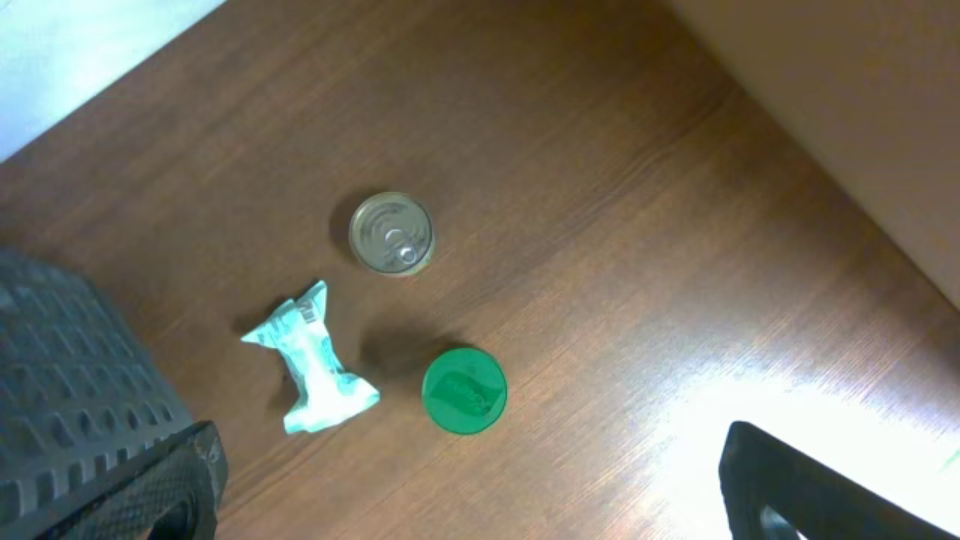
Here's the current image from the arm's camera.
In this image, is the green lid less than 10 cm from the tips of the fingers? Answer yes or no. no
